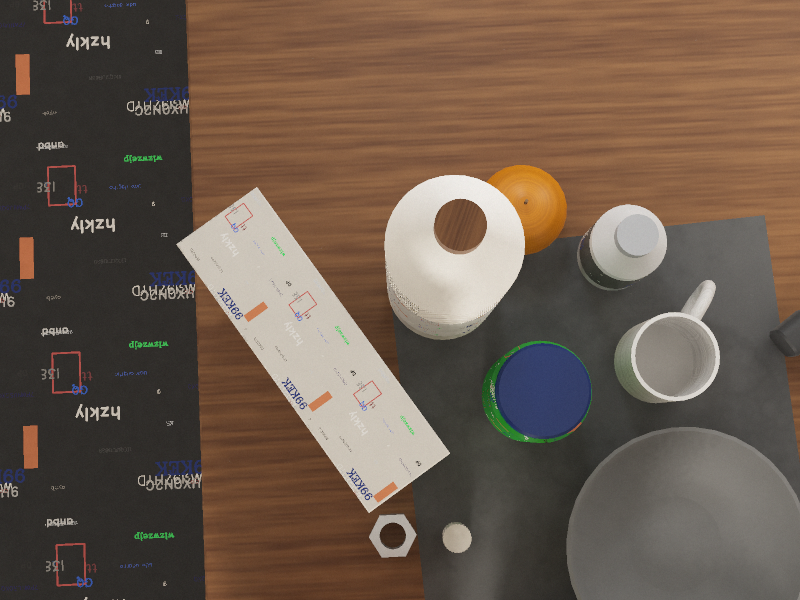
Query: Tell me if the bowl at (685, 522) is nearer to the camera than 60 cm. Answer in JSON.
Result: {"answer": false}
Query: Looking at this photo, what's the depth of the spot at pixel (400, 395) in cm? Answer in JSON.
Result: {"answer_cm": 78.3}
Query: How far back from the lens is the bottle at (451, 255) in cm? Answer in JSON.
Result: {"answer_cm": 77.7}
